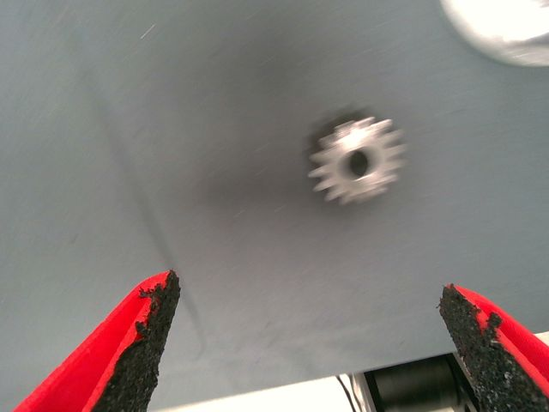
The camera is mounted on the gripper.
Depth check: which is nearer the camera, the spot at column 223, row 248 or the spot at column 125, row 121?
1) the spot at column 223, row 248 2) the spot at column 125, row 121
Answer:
2
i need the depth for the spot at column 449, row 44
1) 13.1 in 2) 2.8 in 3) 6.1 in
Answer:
3
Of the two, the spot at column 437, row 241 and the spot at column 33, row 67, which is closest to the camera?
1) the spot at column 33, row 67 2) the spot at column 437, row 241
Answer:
1
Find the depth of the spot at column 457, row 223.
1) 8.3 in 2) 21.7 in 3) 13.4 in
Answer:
1
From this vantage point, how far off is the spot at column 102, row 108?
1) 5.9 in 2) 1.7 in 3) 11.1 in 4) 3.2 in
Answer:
1
